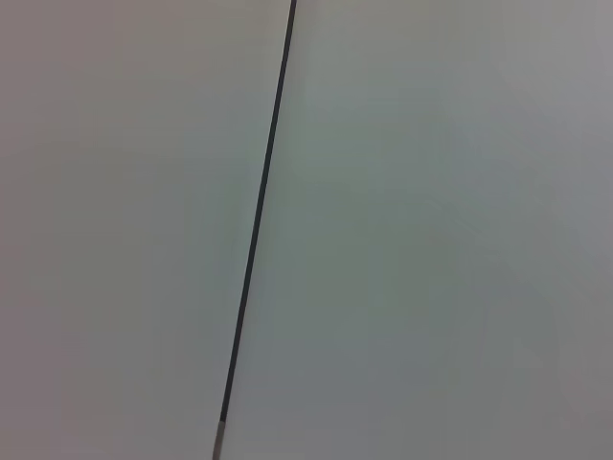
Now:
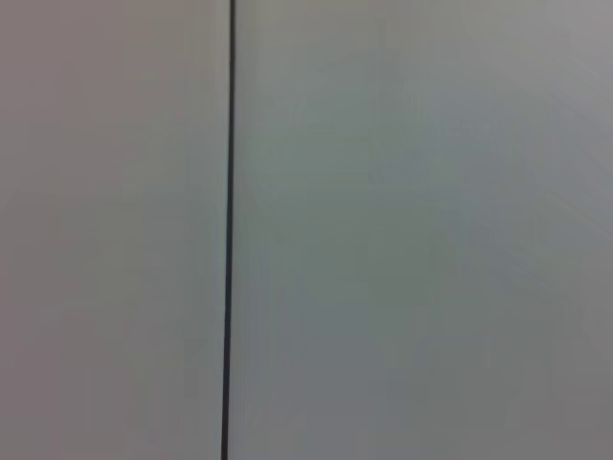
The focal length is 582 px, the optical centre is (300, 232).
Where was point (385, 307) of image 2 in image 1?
[400, 293]
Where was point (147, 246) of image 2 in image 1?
[188, 205]
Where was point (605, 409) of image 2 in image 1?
[599, 422]
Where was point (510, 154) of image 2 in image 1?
[543, 166]
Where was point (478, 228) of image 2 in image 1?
[501, 232]
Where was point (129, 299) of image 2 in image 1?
[166, 250]
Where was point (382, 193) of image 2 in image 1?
[414, 186]
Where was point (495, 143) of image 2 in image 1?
[530, 154]
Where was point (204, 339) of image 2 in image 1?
[228, 298]
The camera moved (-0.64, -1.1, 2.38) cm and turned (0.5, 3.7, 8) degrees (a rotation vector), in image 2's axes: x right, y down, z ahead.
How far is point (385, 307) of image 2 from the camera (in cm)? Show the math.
In image 1: (400, 293)
Lens distortion: small
Without the rotation = (400, 293) rotated by (-0.5, -3.7, -8) degrees = (370, 286)
Parallax in y = 286 - 307 = -21 px
Pixels from centre = 286 - 232 = 54 px
Depth = (focal length * move down - pixels from centre * move ahead) / parallax = (582 * (-1.1) - 54 * 2.38) / (-21) = (-640.2 - 128.52) / (-21) = -768.72 / (-21) = 36.6 cm
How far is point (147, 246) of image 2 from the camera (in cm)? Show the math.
In image 1: (188, 205)
Lens distortion: small
Without the rotation = (188, 205) rotated by (-0.5, -3.7, -8) degrees = (146, 228)
Parallax in y = 228 - 246 = -18 px
Pixels from centre = 228 - 232 = -4 px
Depth = (focal length * move down - pixels from centre * move ahead) / parallax = (582 * (-1.1) - (-4) * 2.38) / (-18) = (-640.2 - (-9.52)) / (-18) = -630.68 / (-18) = 35.0 cm
